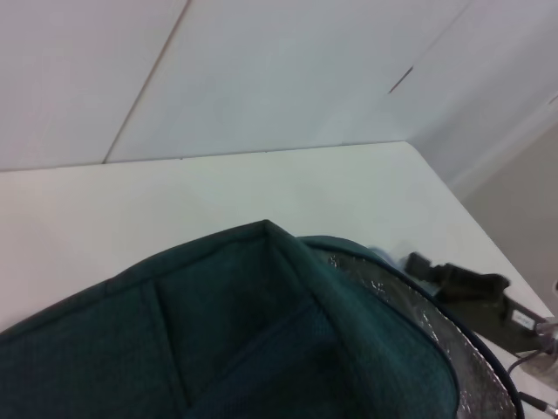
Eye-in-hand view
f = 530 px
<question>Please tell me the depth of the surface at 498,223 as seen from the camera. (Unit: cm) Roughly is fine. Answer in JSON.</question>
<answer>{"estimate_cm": 150}</answer>
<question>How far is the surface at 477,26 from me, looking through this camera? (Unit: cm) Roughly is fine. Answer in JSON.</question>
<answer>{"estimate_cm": 66}</answer>
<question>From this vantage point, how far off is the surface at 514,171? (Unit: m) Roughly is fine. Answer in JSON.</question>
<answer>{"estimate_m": 1.46}</answer>
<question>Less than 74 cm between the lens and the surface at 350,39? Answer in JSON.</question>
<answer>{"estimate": true}</answer>
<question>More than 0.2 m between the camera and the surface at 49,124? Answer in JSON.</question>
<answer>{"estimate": true}</answer>
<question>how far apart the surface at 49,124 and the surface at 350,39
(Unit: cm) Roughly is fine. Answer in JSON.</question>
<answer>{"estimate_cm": 30}</answer>
